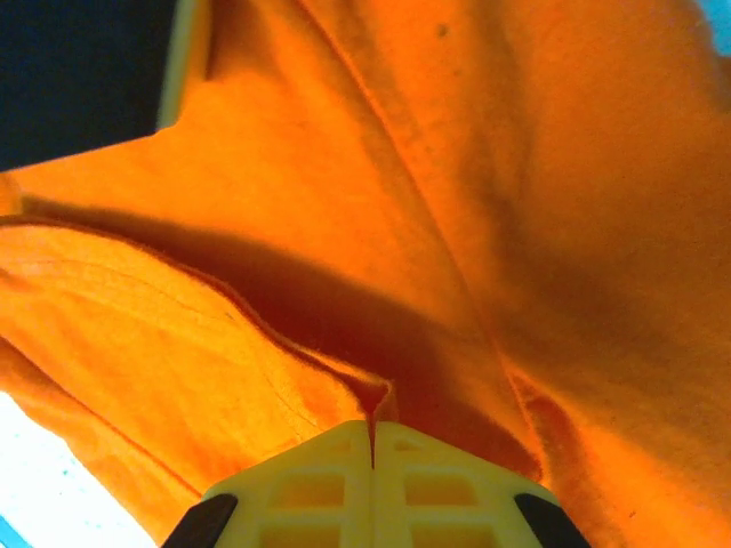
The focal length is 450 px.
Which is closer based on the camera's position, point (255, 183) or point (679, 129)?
point (679, 129)

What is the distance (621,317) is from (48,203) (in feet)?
0.593

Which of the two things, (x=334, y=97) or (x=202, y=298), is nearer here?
(x=334, y=97)

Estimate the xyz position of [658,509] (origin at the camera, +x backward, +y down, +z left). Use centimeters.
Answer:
(-11.1, 5.8, -7.3)

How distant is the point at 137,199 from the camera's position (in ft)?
0.463

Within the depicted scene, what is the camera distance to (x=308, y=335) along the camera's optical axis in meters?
0.133

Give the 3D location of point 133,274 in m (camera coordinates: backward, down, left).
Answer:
(-0.144, -0.001, 0.076)

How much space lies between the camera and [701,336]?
10.0 centimetres

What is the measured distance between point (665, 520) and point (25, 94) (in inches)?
6.39

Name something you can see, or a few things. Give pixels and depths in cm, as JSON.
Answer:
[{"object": "orange t-shirt", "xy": [457, 171], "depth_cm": 10.6}]

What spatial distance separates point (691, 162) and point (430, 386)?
8.1 cm

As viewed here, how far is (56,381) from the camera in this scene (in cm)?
17.6

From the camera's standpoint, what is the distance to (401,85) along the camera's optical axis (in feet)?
0.342

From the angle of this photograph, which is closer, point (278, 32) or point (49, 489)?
point (278, 32)

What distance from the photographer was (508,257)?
109 millimetres

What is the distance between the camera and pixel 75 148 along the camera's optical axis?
7.9cm

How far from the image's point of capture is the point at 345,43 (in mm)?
104
